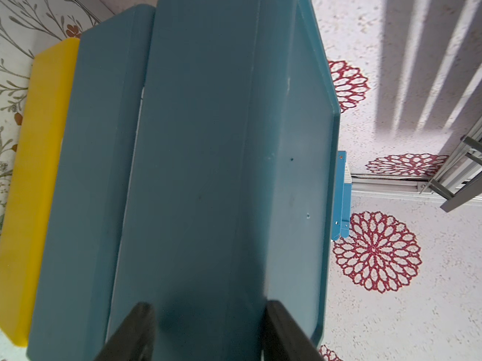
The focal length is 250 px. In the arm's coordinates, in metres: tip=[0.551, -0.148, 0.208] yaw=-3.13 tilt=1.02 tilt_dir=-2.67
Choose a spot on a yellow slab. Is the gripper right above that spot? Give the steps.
Yellow slab: pixel (30, 200)
Where the gripper would land: (213, 313)
Offset right in the picture ≈ -0.008 m
Offset up in the picture ≈ 0.029 m
Picture right, in the arm's axes = (cos(yaw), sin(yaw)) = (cos(-3.13), sin(-3.13)) = (-1.000, -0.012)
Picture up, in the arm's axes = (-sin(yaw), cos(yaw)) = (0.012, -1.000)
Move = offset right × picture right + offset up × picture up = -0.008 × (-1.000, -0.012) + 0.029 × (0.012, -1.000) = (0.008, -0.029) m
Target = tip + move = (0.551, -0.148) + (0.008, -0.029) = (0.559, -0.177) m
Distance to move = √(0.008² + (-0.029)²) = 0.030 m
Lined up (within 0.02 m)? 0.030 ≥ 0.02, so no
